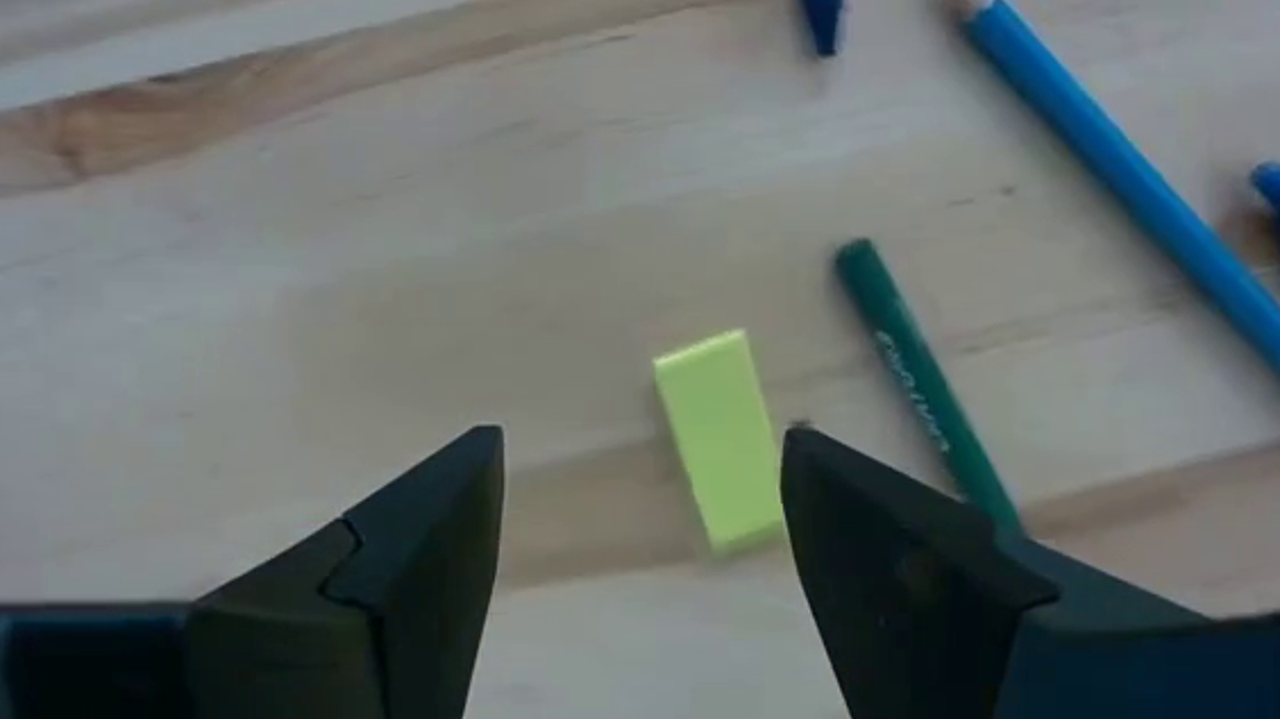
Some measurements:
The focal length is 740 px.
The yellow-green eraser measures 0.022 metres across.
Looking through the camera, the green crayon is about 0.157 metres away.
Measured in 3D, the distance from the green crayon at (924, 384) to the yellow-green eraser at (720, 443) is 0.045 metres.
